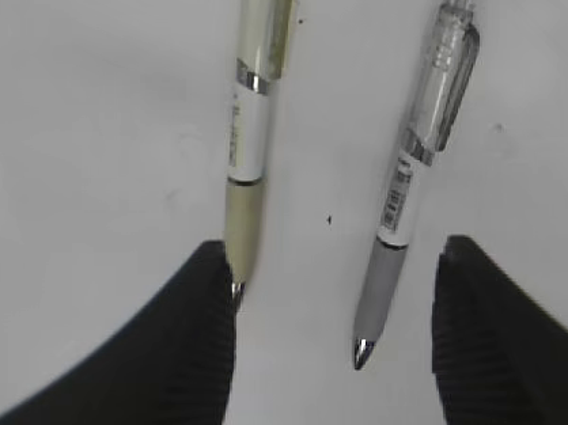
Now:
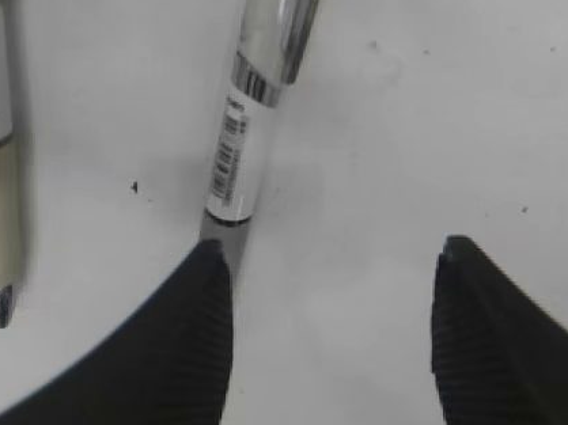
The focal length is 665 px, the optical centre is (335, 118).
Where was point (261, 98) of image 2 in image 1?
[421, 158]
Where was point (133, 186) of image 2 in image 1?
[328, 219]
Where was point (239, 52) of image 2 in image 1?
[409, 128]
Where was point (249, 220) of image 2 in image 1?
[406, 247]
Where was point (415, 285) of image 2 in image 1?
hidden
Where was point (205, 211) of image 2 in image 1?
[377, 238]
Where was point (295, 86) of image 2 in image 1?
[444, 153]
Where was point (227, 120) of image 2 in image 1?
[398, 173]
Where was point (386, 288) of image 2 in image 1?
hidden
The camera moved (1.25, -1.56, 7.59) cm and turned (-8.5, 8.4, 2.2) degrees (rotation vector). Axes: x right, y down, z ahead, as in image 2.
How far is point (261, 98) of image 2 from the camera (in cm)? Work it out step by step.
Match in image 1: (421, 158)
Lens distortion: small
Corrected for the turn = (421, 158) rotated by (8.5, -8.4, -2.2) degrees = (323, 58)
Parallax in x = 323 − 261 = 62 px
Pixels from centre = 323 − 335 = -12 px
Depth = (focal length × move right − pixels from centre × move ahead) ÷ parallax = (665 × 1.25 − (-12) × 7.59) ÷ 62 = (831.25 − (-91.08)) ÷ 62 = 922.33 ÷ 62 = 14.9 cm
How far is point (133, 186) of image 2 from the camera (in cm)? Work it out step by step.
Match in image 1: (328, 219)
Lens distortion: small
Corrected for the turn = (328, 219) rotated by (8.5, -8.4, -2.2) degrees = (232, 122)
Parallax in x = 232 − 133 = 99 px
Pixels from centre = 232 − 335 = -103 px
Depth = (focal length × move right − pixels from centre × move ahead) ÷ parallax = (665 × 1.25 − (-103) × 7.59) ÷ 99 = (831.25 − (-781.77)) ÷ 99 = 1613.02 ÷ 99 = 16.3 cm
